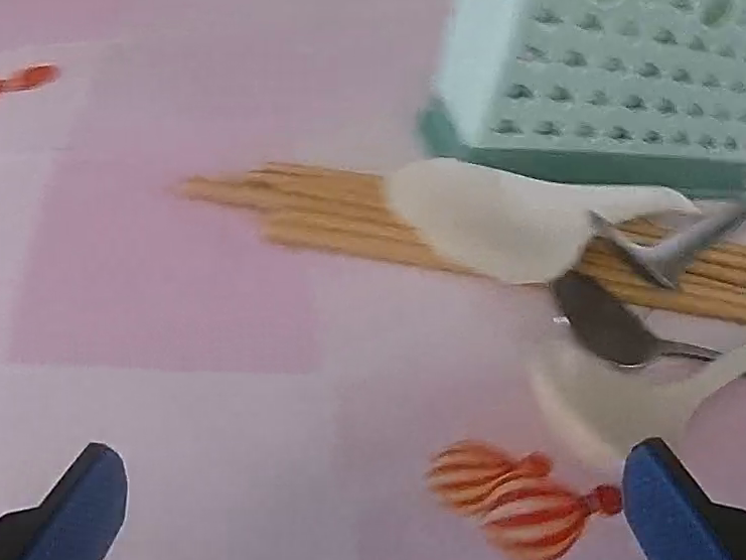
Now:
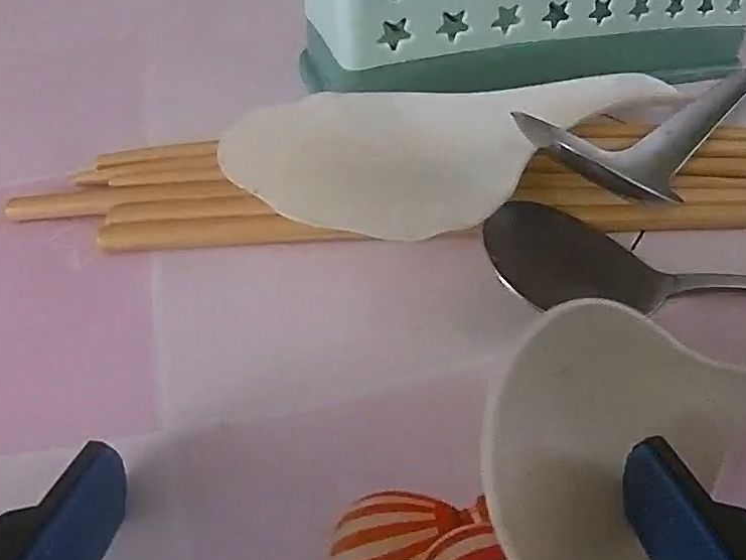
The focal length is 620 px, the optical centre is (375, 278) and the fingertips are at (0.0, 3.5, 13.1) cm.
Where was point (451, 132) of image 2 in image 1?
[533, 208]
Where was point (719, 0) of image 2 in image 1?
[741, 141]
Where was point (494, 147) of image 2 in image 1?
[567, 229]
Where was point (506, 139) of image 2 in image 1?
[576, 226]
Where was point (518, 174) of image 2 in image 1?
[580, 252]
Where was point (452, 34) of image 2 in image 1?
[546, 136]
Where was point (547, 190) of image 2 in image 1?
[593, 266]
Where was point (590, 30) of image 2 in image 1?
[640, 149]
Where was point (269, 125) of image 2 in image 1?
[421, 178]
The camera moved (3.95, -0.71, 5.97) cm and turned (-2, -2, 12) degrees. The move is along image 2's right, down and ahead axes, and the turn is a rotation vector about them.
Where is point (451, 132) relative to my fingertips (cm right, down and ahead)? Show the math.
Same point in image 1: (533, 208)
Lens distortion: small
With the camera's turn undone = (533, 208) rotated by (2, 2, -12) degrees = (536, 151)
Parallax in x = 536 - 451 = 85 px
Pixels from centre = 536 - 375 = 161 px
Depth = (focal length * move right - pixels from centre * move ahead) / parallax = (620 * 3.95 - 161 * 5.97) / 85 = (2449 - 961.17) / 85 = 1487.83 / 85 = 17.5 cm
Right of the camera = (x - centre x) * depth / focal length = (451 - 375) * 17.5 / 620 = 2.1 cm
Down from the camera = (y - centre y) * depth / focal length = (132 - 278) * 17.5 / 620 = -4.1 cm
From the fingertips = (right, down, depth) - fingertips = (2.1, -4.1, 17.5) - (0.0, 3.5, 13.1) = (2.1, -7.6, 4.4) cm
Between the fingers? no
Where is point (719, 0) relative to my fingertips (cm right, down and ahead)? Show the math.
Same point in image 1: (741, 141)
Lens distortion: too large to triangulate
Depth by eye: about 19.2 cm
Right of the camera: about 13.1 cm
Down from the camera: about -10.6 cm
From the fingertips = (right, down, depth) - fingertips = (13.1, -10.6, 19.2) - (0.0, 3.5, 13.1) = (13.1, -14.1, 6.1) cm
Between the fingers? no
